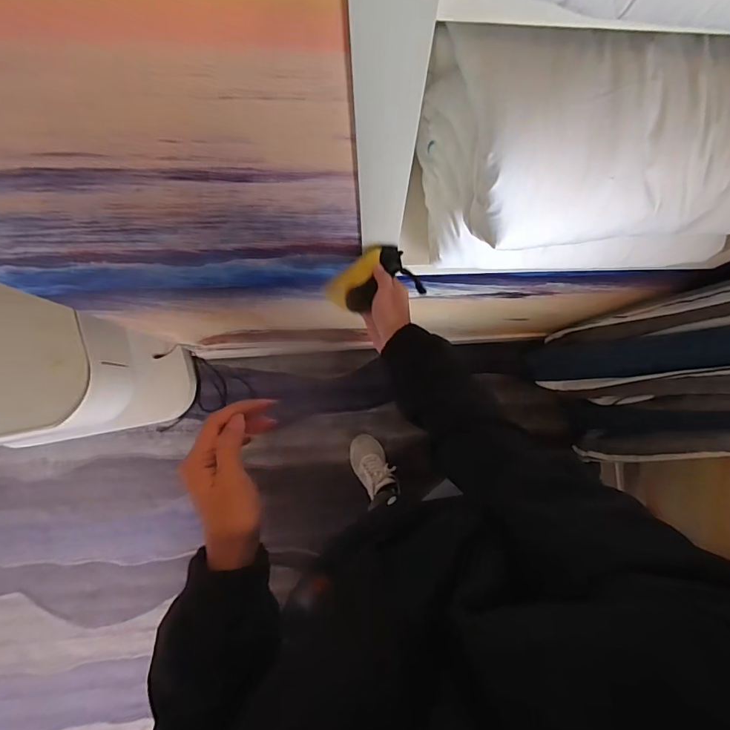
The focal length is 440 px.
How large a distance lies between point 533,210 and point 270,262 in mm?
378

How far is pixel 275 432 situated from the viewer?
1.41m

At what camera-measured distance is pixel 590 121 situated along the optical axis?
1.412 feet

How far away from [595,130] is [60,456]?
1.54 metres

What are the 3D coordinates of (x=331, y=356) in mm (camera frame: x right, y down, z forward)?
(-99, -27, 1475)

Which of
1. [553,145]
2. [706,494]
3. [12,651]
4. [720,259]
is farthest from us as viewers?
[12,651]

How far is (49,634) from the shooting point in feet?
4.42

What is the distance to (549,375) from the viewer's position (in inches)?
50.61

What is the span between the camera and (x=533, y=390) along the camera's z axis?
136.9cm

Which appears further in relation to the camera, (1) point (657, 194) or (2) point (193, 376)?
(2) point (193, 376)

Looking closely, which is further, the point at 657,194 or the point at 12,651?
the point at 12,651

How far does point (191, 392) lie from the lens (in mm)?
1417

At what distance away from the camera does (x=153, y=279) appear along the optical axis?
27.85 inches

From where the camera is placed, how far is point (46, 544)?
1.37 metres

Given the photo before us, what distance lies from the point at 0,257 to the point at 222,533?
0.48 metres

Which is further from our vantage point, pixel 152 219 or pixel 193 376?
pixel 193 376

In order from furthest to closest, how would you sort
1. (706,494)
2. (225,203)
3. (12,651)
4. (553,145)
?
(12,651)
(706,494)
(225,203)
(553,145)

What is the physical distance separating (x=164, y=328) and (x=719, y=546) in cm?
137.7

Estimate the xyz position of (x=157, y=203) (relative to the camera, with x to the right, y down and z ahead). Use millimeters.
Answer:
(-204, -162, 478)

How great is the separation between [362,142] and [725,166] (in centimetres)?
42.1

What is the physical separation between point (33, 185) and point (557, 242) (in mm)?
521

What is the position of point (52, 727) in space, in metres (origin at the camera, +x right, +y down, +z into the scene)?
(-0.856, 1.013, 1.354)

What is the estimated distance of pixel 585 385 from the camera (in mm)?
1134
